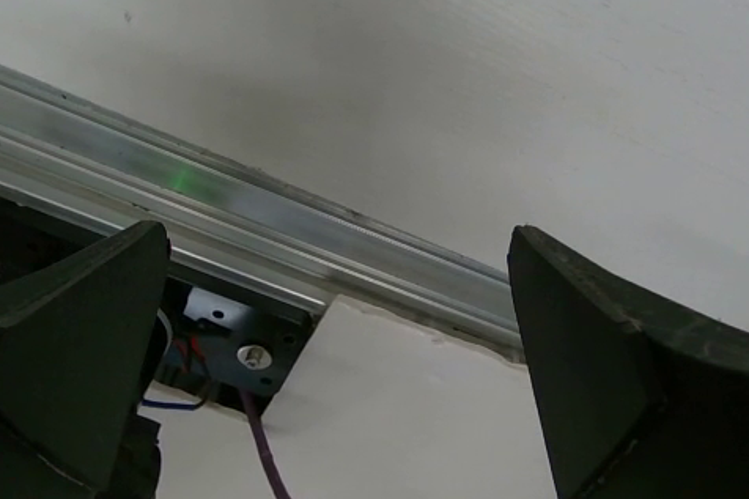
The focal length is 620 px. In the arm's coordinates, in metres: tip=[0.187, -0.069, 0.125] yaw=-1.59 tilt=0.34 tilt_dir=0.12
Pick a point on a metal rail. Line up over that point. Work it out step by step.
Metal rail: at (16, 137)
Going straight down, the gripper lands at: (359, 59)
Offset right in the image ≈ -0.165 m
Offset up in the image ≈ -0.048 m
Image right, in the arm's axes = (cos(yaw), sin(yaw)) = (cos(-1.59), sin(-1.59)) = (-0.019, -1.000)
Image up, in the arm's axes = (-sin(yaw), cos(yaw)) = (1.000, -0.019)
Move = offset right × image right + offset up × image up = -0.165 × (-0.019, -1.000) + (-0.048) × (1.000, -0.019) = (-0.045, 0.166) m
New position = tip + move = (0.187, -0.069) + (-0.045, 0.166) = (0.142, 0.097) m
Distance to move = √((-0.045)² + 0.166²) = 0.172 m
Already lined up (within 0.02 m)? 0.172 ≥ 0.02, so no
